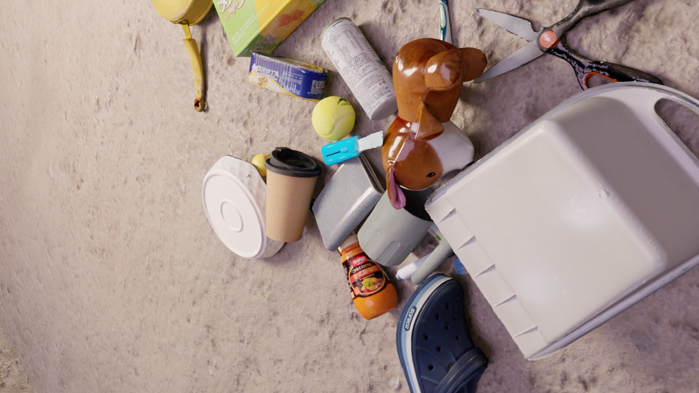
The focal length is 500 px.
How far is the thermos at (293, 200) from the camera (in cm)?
82.1
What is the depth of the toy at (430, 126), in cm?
60.9
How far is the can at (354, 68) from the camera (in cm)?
70.5
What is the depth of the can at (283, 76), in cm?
79.2
